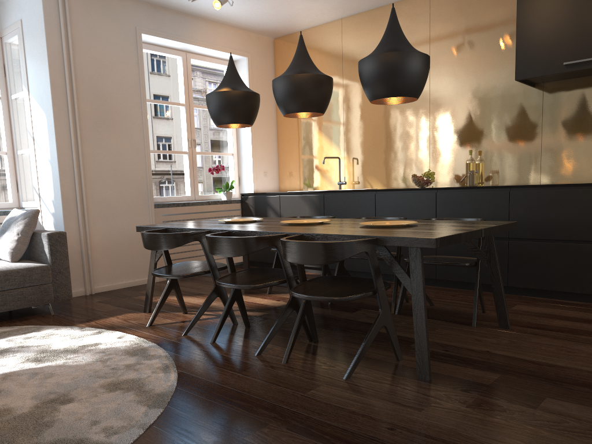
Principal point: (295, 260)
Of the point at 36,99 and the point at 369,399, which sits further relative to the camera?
the point at 36,99

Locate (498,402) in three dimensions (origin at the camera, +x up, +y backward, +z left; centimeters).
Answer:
(-60, -216, -85)

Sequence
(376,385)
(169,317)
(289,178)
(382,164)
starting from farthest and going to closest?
(289,178) > (382,164) > (169,317) > (376,385)

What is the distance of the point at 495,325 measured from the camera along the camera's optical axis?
3307mm

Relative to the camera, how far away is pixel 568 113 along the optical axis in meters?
4.35

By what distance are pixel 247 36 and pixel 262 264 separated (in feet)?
8.92

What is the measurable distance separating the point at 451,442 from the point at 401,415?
0.26 meters

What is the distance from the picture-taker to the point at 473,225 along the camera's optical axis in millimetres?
2951

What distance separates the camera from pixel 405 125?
537 cm

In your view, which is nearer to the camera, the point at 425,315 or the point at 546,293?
the point at 425,315

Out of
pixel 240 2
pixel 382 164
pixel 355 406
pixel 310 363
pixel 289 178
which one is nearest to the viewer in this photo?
pixel 355 406

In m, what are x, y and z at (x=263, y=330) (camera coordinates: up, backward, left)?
(-0.46, -3.39, 0.22)

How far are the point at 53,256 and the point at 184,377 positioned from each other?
2.04m

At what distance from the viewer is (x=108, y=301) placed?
4.47m

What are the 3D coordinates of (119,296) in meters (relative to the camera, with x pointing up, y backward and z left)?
(-0.33, -4.68, 1.61)

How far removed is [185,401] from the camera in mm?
2278

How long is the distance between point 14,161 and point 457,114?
4.43m

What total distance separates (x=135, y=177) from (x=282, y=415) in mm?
3692

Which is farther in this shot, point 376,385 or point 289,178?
point 289,178

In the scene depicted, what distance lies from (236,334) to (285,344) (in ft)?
1.32

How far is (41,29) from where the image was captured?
174 inches

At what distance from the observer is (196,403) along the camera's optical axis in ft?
7.39

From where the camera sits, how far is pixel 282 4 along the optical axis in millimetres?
5220
